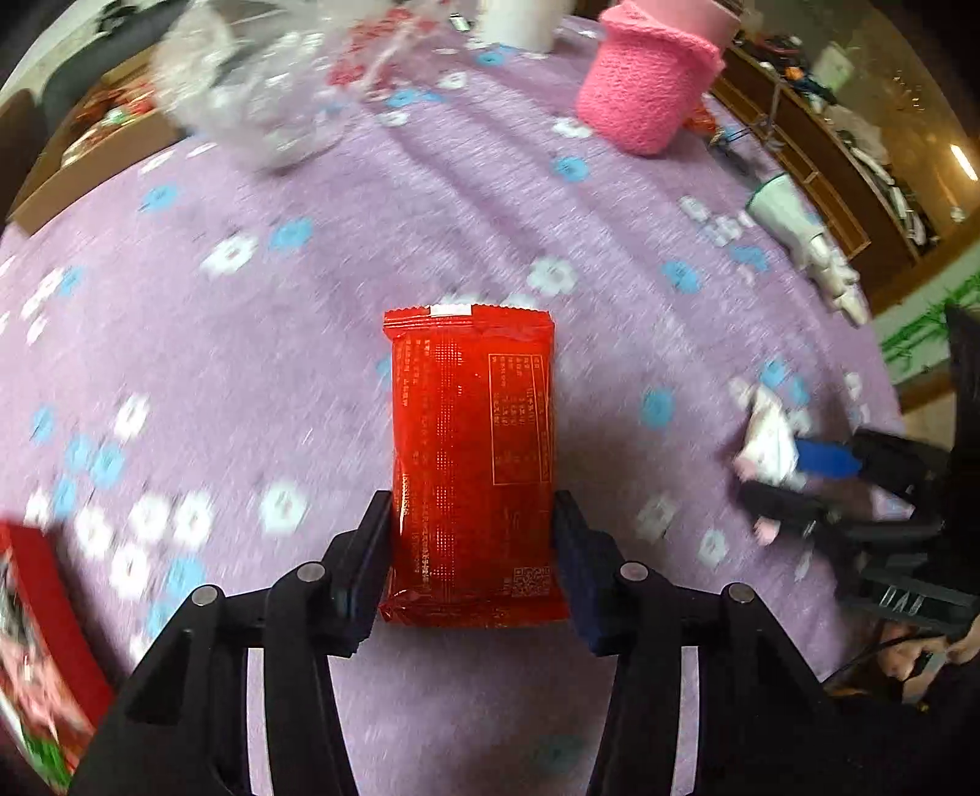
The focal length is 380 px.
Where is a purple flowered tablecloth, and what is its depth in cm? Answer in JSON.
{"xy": [258, 368], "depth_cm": 13.1}
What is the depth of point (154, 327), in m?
0.13
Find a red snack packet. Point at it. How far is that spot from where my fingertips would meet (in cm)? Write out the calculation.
Where the fingertips would meet: pixel (472, 501), depth ~ 13.1 cm
Red snack packet: pixel (475, 454), depth ~ 11.2 cm
Forward = object depth - fingertip depth = 11.2 - 13.1 = -1.9 cm
Right of the fingertips ~ 0.1 cm
Down from the fingertips ~ -2.0 cm
Distance = sqrt(forward**2 + right**2 + down**2) = sqrt((-1.9)**2 + 0.1**2 + (-2.0)**2) = 2.8 cm
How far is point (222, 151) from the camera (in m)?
0.16
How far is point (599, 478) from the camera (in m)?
0.14
